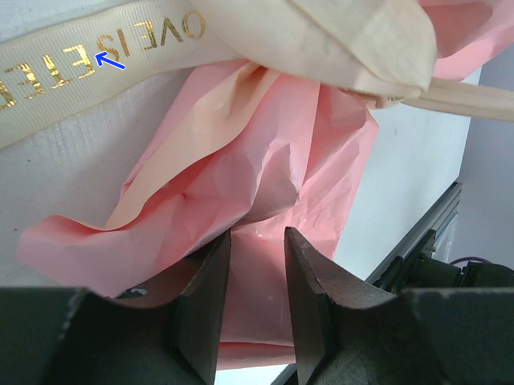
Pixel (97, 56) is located 95mm from the end effector's fingertips.
